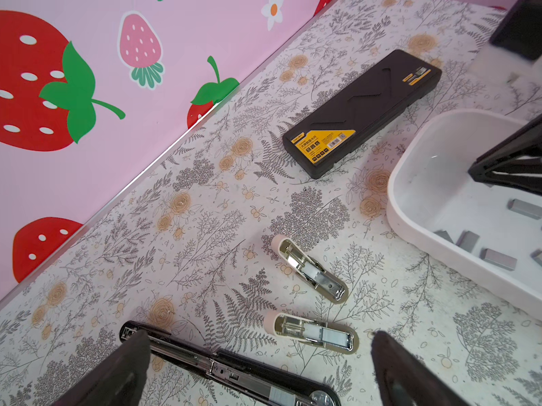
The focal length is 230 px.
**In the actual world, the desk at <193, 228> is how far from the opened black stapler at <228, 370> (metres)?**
0.202 metres.

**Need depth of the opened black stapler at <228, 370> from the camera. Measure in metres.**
0.249 metres.

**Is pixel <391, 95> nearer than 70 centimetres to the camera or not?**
Yes.

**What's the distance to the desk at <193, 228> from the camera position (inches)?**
14.7 inches.

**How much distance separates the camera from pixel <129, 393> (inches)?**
3.0 inches.

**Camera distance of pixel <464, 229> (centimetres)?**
28.3 centimetres.

